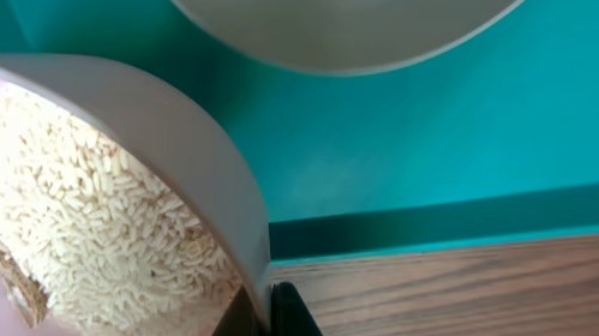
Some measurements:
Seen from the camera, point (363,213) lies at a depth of 186 millimetres.
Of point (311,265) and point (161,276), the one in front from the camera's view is point (161,276).
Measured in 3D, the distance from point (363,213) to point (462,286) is 73 millimetres.
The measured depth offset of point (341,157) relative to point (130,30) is 24 millimetres.
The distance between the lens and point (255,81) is 157 millimetres.
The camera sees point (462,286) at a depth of 211 millimetres.
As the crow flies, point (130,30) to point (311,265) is 142 millimetres.
